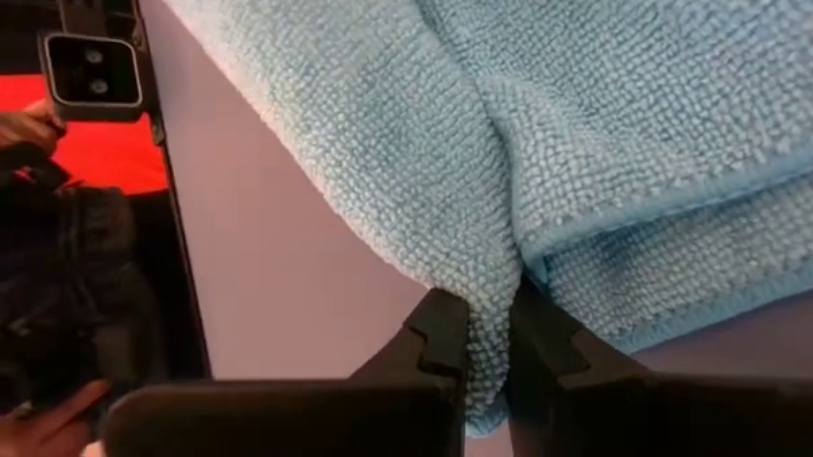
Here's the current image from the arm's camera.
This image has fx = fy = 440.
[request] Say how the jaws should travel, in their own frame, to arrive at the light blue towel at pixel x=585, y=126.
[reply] right: 2.0 centimetres; up: 4.2 centimetres; back: 0.8 centimetres
